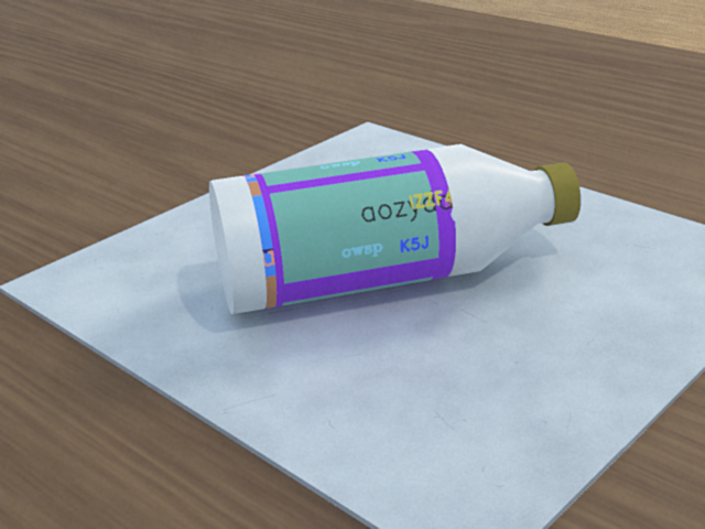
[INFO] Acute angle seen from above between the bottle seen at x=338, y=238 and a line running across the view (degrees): 15
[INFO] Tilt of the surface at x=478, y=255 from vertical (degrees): 18
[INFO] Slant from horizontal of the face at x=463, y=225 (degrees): 76
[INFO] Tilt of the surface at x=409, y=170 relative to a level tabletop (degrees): 18
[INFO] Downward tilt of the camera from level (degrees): 30
